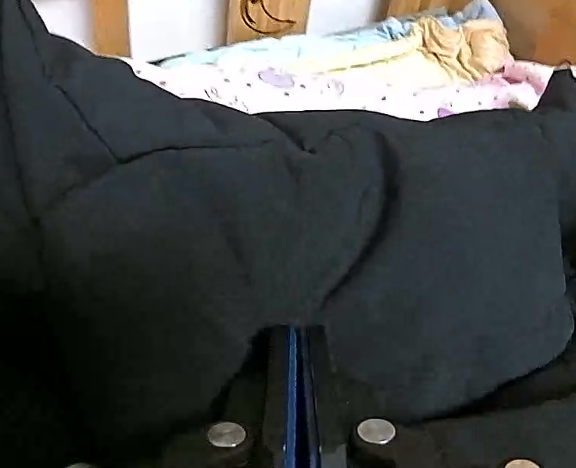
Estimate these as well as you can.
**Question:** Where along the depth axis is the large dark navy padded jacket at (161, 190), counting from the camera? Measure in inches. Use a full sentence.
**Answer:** The large dark navy padded jacket at (161, 190) lies at roughly 4 in from the camera.

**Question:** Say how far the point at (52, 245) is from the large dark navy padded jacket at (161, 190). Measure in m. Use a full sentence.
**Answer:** From the point at (52, 245) to the large dark navy padded jacket at (161, 190) it is 0.03 m.

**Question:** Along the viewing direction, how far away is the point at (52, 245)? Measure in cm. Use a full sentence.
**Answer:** The camera sees the point at (52, 245) at a depth of 10 cm.

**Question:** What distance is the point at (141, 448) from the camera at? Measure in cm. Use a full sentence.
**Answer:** Measured from the camera, the point at (141, 448) is 9 cm away.

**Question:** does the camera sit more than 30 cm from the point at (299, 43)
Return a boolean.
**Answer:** True

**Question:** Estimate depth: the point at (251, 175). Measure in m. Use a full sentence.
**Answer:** Looking through the camera, the point at (251, 175) is about 0.12 m away.

